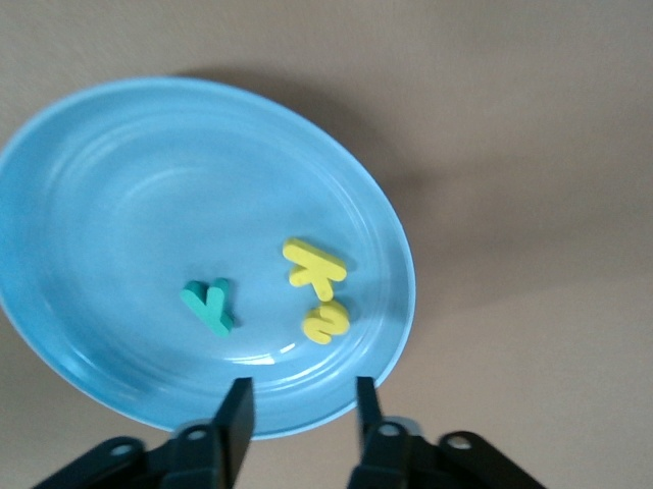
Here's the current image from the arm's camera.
the blue plate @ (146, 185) side relative to gripper (left/right): Left.
Up/down to aim the gripper at the blue plate (camera frame): Up.
